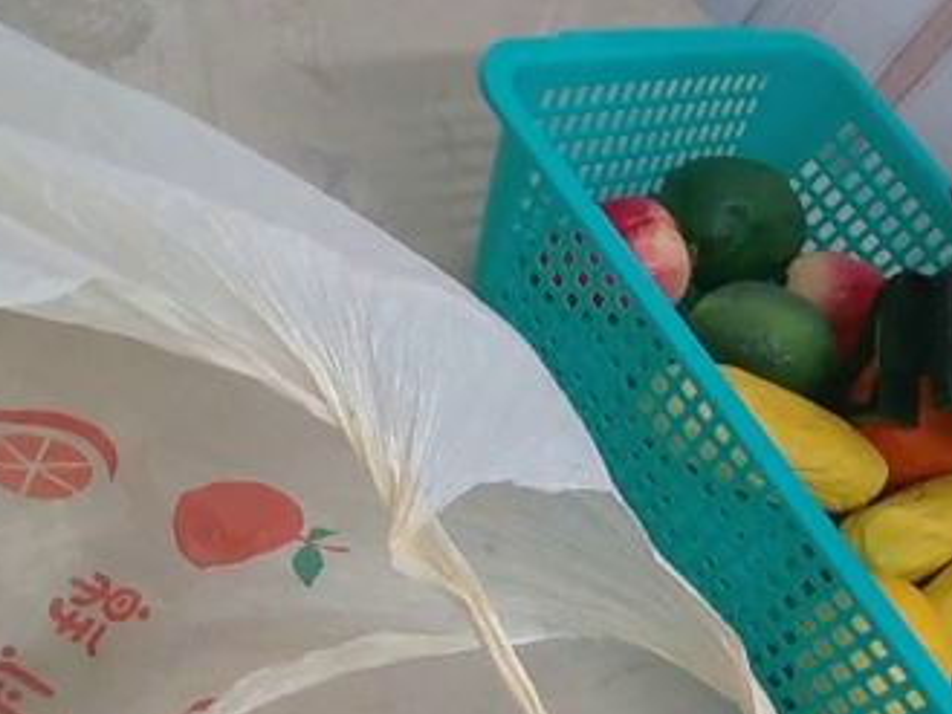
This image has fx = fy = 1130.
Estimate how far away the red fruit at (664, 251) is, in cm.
52.2
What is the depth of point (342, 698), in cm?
38.2
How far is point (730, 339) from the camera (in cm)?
52.4
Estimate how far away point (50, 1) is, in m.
0.48
